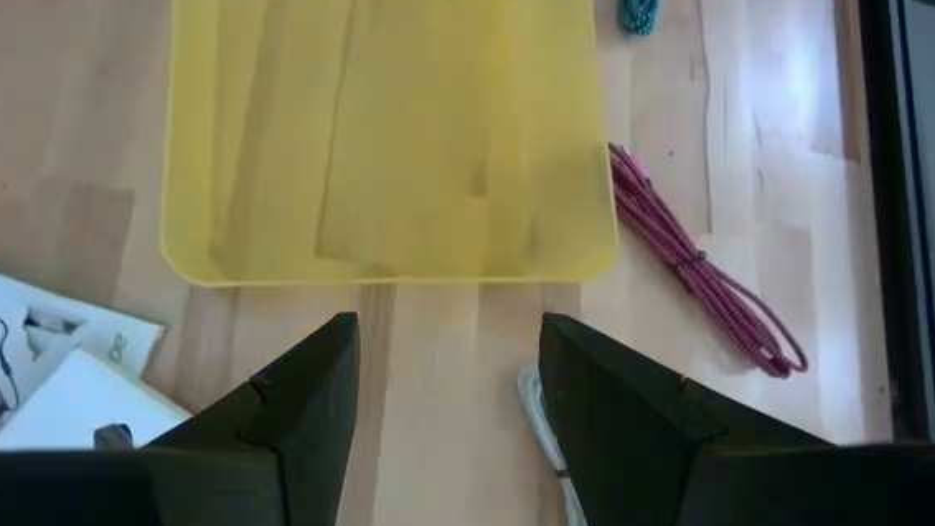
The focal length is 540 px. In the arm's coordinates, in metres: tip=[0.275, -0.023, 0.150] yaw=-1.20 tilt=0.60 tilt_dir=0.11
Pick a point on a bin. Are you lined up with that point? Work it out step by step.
Bin: at (386, 112)
Where the gripper would land, going straight down: (372, 356)
Error right in the picture ≈ 0.005 m
Error up in the picture ≈ 0.129 m
Picture right, in the arm's axes = (cos(yaw), sin(yaw)) = (cos(-1.20), sin(-1.20)) = (0.362, -0.932)
Picture up, in the arm's axes = (-sin(yaw), cos(yaw)) = (0.932, 0.362)
Move = error right × picture right + error up × picture up = 0.005 × (0.362, -0.932) + 0.129 × (0.932, 0.362) = (0.122, 0.042) m
Target = tip + move = (0.275, -0.023) + (0.122, 0.042) = (0.397, 0.019) m
Length of the move = √(0.122² + 0.042²) = 0.129 m
Lined up (within 0.02 m)? 0.129 ≥ 0.02, so no
